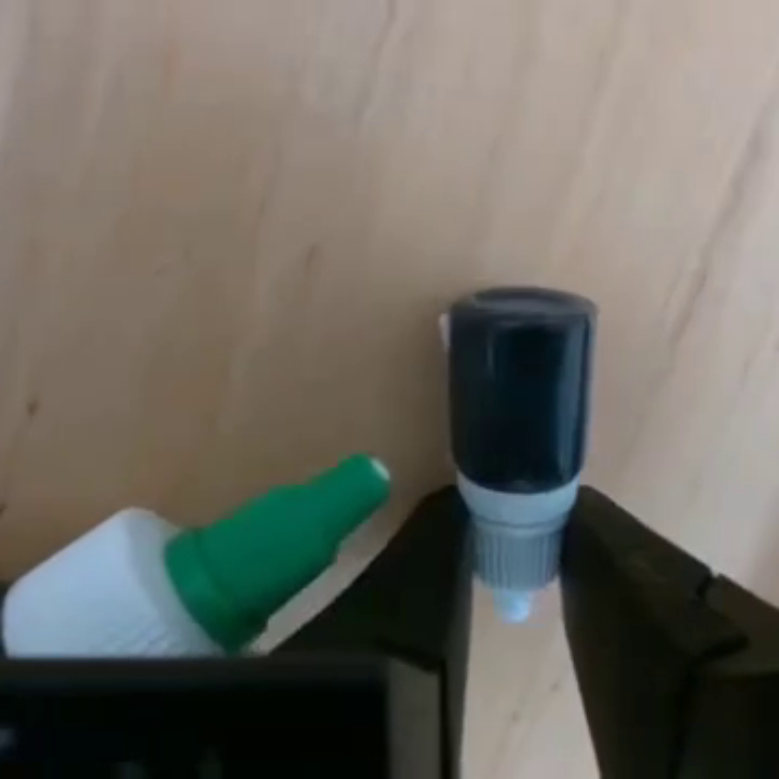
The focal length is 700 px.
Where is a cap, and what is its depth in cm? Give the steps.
Position in the image: (241, 561)
Edge pixels: (189, 611), (351, 457)
Apparent span = sqrt((351 - 189)^2 + (611 - 457)^2) = 224 px
Real span ≈ 2.4 cm
Depth = focal length * real span / apparent span = 700 * 2.4 / 224 = 7.5 cm
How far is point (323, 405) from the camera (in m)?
0.090
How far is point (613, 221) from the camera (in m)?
0.098
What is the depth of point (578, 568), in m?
0.089
